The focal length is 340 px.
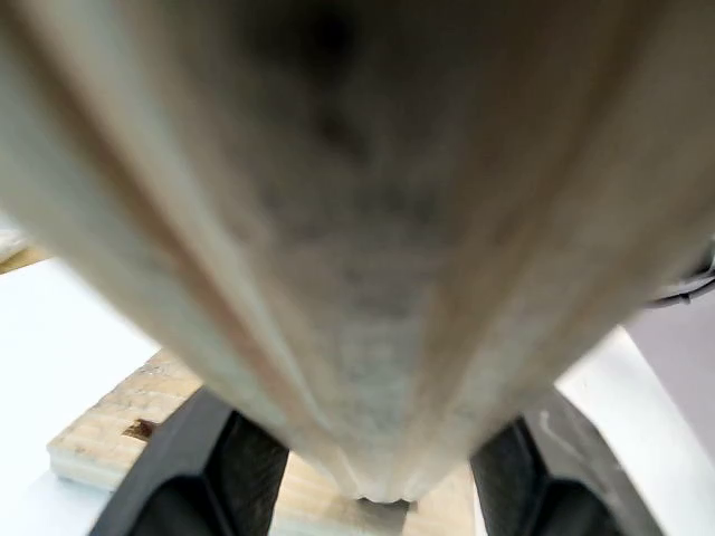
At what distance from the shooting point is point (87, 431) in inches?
6.63

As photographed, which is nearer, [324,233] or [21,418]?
[324,233]

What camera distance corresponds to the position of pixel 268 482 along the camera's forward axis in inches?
2.90

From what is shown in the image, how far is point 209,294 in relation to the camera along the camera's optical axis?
0.123ft

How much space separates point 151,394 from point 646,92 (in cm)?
21.2

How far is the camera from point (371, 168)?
2.8cm

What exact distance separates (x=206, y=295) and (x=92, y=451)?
0.599 ft

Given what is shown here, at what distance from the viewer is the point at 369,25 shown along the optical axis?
0.024 meters

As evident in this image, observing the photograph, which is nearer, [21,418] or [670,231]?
[670,231]

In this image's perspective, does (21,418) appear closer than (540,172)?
No

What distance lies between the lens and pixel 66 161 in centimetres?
2.8

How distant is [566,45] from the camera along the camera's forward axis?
0.024m

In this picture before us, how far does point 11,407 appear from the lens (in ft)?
0.711

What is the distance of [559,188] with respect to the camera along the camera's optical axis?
0.092 ft

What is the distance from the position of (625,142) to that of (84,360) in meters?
0.340

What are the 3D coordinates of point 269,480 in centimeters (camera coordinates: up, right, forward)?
(-4.1, -2.1, 7.4)

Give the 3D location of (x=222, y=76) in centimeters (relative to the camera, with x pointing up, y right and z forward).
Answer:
(1.7, -1.1, 2.6)

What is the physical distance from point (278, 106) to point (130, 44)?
12 millimetres

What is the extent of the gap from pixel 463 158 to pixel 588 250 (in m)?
0.015

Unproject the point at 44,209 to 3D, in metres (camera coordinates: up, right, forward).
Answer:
(0.008, -0.029, 0.030)
